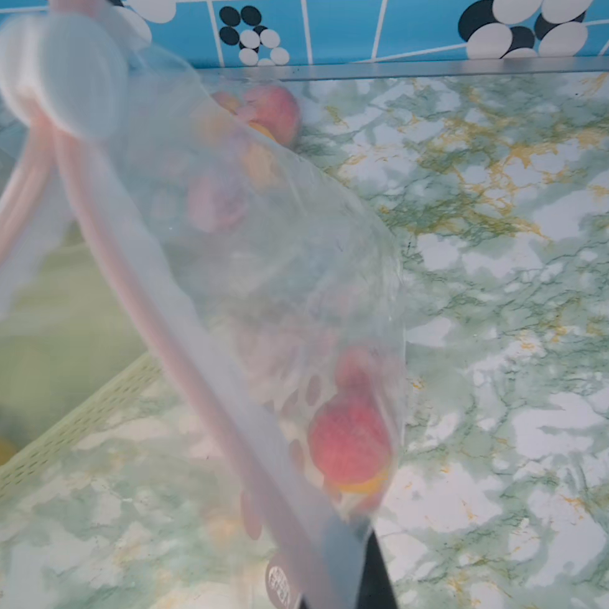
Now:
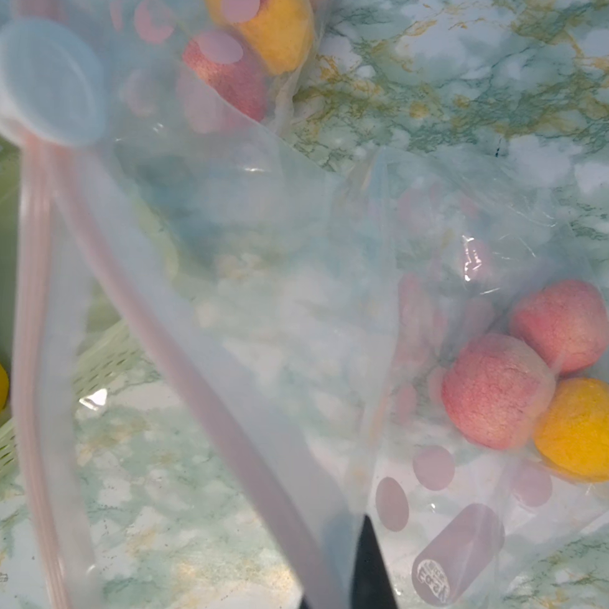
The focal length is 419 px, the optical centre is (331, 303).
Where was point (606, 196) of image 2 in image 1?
[483, 275]
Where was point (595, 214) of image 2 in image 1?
[477, 288]
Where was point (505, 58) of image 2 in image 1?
[413, 182]
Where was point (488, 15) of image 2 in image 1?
[401, 153]
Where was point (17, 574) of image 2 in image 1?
[12, 590]
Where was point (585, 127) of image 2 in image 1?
[467, 229]
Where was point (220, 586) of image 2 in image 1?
[194, 587]
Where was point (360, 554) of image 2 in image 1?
on the gripper
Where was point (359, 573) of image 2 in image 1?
on the gripper
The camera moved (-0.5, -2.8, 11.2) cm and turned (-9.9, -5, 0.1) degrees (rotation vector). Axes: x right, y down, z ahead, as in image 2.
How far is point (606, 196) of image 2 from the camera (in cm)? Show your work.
In image 1: (483, 275)
Lens distortion: small, but non-square pixels can throw off triangulation
Depth ~ 32.2 cm
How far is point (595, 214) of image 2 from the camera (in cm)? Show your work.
In image 1: (477, 288)
Lens distortion: small, but non-square pixels can throw off triangulation
Depth ~ 32.1 cm
